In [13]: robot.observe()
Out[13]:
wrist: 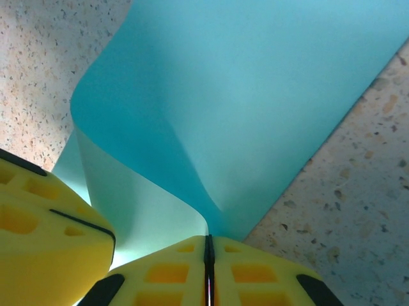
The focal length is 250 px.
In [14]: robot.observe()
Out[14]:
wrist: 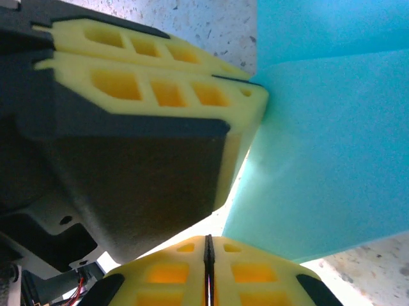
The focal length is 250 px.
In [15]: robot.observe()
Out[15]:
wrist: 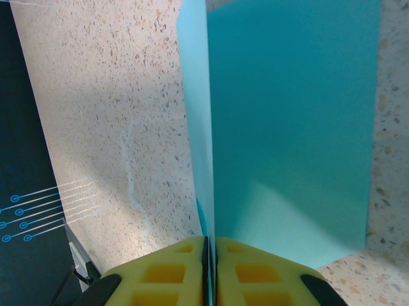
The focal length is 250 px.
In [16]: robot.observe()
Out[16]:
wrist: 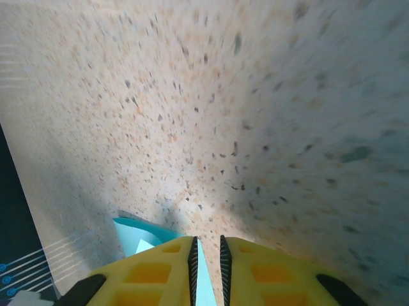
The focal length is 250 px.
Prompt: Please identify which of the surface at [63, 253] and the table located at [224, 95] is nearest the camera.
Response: The table located at [224, 95]

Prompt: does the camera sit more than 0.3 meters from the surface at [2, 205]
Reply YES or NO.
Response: YES

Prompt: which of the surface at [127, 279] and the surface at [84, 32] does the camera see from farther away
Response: The surface at [84, 32]

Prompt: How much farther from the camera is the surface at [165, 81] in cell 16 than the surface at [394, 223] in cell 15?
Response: 0.027 meters

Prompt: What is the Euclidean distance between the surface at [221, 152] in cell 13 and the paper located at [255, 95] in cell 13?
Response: 0.024 meters

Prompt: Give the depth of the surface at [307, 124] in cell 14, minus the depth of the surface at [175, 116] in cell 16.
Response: -0.029 meters

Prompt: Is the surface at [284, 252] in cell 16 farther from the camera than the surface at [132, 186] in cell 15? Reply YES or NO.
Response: NO

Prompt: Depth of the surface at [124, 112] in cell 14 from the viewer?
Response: 0.046 meters

